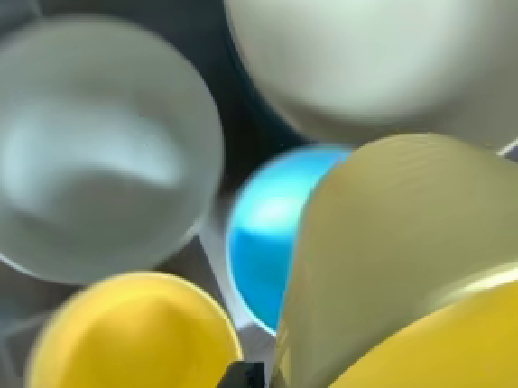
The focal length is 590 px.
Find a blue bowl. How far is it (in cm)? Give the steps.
Pixel: (280, 184)
Edges: (242, 297), (305, 147)
Apparent size = √((305 − 242)² + (297 − 147)²) = 163 px
Physical size ≈ 5.9 cm
Distance from the camera = focal length × physical size ÷ apparent size = 590 × 5.9 ÷ 163 = 21.4 cm
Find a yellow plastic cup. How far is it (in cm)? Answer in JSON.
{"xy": [136, 347], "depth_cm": 28.2}
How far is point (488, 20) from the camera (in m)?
0.309
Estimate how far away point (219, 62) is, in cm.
34.3
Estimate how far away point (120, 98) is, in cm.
29.5
